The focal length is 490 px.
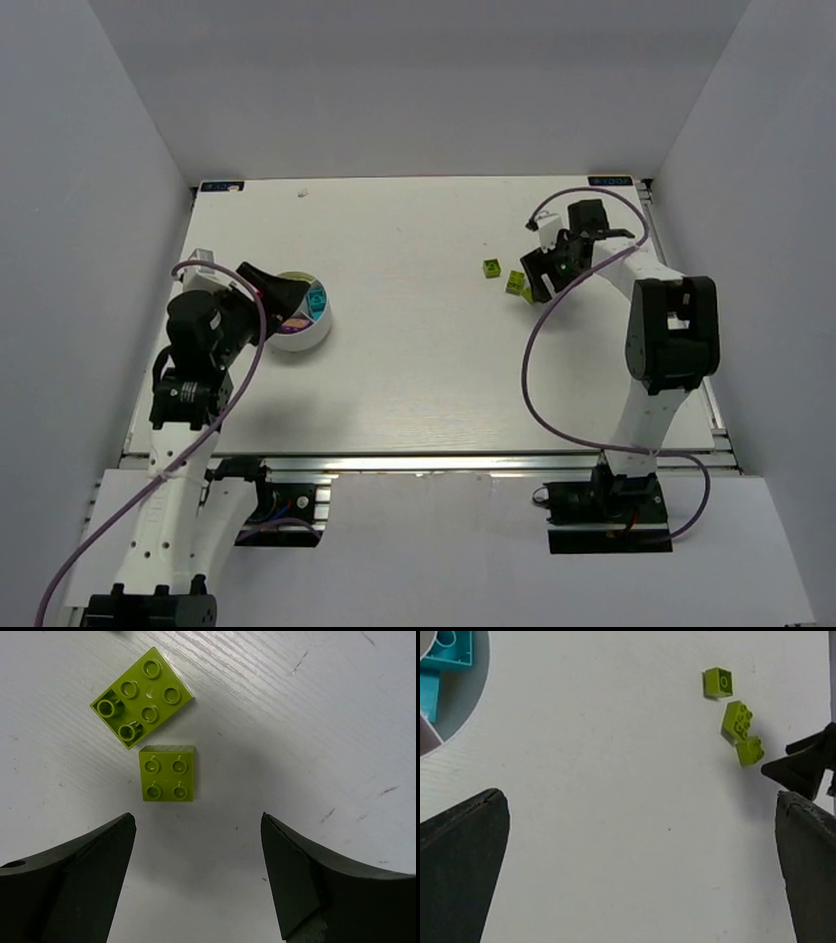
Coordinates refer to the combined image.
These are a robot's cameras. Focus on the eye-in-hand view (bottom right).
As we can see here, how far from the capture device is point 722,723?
24.67 inches

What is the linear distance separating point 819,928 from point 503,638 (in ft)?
1.200

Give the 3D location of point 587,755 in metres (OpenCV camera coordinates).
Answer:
(-0.037, -0.030, 0.463)

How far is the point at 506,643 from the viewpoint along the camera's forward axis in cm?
40.9

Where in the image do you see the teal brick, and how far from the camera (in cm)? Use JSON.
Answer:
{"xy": [445, 643], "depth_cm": 29.2}

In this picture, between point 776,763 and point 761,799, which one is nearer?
point 776,763

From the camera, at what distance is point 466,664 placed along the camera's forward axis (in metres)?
0.290

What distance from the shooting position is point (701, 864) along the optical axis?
574 mm

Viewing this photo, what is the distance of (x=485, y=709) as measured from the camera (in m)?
0.392

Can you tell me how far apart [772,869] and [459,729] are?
0.531 metres

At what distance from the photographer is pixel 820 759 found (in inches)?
21.63

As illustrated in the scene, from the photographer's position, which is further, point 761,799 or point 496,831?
point 761,799

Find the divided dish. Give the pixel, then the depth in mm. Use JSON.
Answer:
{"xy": [482, 654], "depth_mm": 295}

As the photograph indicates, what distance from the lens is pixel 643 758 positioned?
0.517 meters

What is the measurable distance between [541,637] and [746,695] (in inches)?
13.60

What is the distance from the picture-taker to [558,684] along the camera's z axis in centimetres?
44.4

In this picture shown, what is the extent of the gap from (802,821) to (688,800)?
0.450 m

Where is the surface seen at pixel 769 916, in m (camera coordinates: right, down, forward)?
(0.191, 0.174, 0.670)

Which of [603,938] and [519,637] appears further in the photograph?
[603,938]
